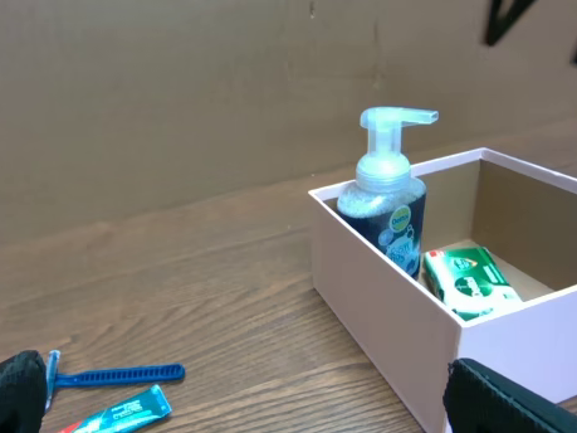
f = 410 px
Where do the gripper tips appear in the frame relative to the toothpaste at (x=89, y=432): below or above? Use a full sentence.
The gripper tips appear above the toothpaste at (x=89, y=432) in the frame.
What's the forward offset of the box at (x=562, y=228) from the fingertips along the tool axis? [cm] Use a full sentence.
For the fingertips to be even with the box at (x=562, y=228), the arm must advance 22.4 cm.
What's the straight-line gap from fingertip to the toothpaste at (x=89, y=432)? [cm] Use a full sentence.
The separation between the fingertips and the toothpaste at (x=89, y=432) measures 23.4 cm.
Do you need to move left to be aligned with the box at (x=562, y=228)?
no
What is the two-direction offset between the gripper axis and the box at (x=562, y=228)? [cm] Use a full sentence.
The alignment correction needed for the box at (x=562, y=228) in the gripper's own frame is 25.4 cm to the right and 7.3 cm down.
